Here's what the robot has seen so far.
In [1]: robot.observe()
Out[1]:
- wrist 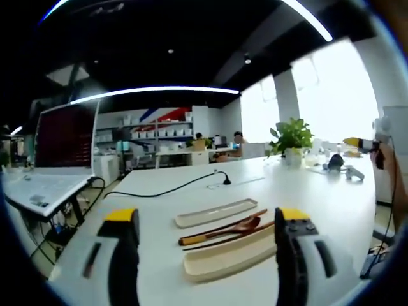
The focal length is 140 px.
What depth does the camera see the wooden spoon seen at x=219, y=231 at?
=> 24.5 cm or so.
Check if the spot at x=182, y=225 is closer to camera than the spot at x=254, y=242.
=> No
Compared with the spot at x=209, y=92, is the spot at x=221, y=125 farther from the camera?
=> Yes
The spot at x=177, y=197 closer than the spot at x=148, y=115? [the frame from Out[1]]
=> Yes
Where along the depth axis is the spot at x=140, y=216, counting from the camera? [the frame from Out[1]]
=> Estimated at 30.8 cm.
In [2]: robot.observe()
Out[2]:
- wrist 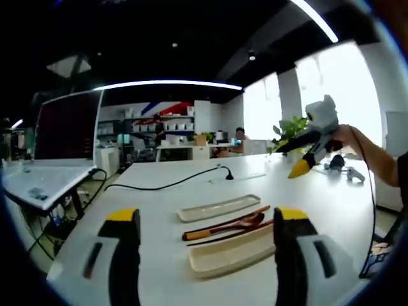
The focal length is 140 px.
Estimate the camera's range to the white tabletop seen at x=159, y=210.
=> I'd estimate 31.8 cm.
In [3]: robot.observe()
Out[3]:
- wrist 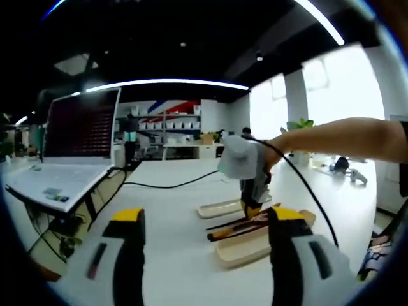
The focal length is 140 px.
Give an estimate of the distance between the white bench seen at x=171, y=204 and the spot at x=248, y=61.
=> About 330.7 cm, straight-line.
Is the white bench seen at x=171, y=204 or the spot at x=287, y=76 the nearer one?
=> Looks like the white bench seen at x=171, y=204.
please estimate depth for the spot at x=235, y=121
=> It's roughly 538.1 cm from the lens.
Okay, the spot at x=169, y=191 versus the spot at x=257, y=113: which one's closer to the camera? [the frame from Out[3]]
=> The nearer one is the spot at x=169, y=191.
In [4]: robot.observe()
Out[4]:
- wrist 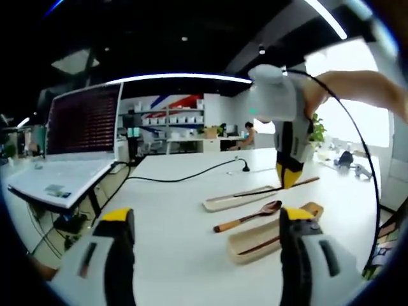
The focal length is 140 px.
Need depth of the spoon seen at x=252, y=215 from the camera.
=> About 26.1 cm.
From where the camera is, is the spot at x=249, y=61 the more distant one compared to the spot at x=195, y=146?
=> No
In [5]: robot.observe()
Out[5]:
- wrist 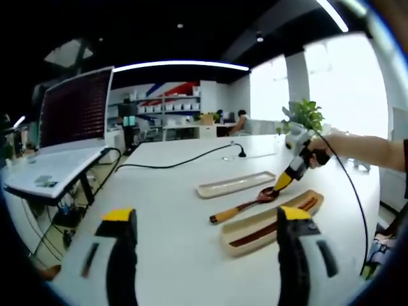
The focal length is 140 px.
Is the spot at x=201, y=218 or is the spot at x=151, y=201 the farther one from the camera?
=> Looks like the spot at x=151, y=201.
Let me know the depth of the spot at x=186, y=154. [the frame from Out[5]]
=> Somewhere near 65.6 cm.
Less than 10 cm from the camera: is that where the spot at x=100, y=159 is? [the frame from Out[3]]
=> No
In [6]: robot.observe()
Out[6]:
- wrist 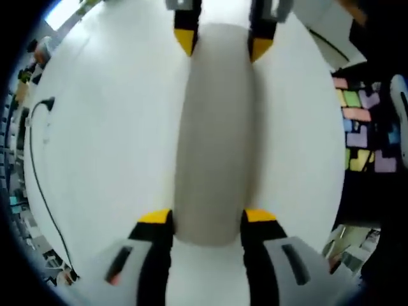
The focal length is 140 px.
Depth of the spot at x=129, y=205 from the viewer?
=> Depth: 12.0 cm.
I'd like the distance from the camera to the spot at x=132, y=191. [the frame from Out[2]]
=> Looks like 42.4 cm.
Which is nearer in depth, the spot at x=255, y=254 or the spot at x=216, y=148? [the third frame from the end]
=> The nearer one is the spot at x=255, y=254.
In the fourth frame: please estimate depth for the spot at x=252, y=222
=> That's 24.7 cm.
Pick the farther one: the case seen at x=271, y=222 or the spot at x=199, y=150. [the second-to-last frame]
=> My answer is the spot at x=199, y=150.
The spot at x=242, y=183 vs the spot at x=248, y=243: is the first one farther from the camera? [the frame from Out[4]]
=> Yes
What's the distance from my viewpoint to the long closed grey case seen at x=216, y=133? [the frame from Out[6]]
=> Close to 9.0 cm.
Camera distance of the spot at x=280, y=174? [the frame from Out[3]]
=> About 63.9 cm.
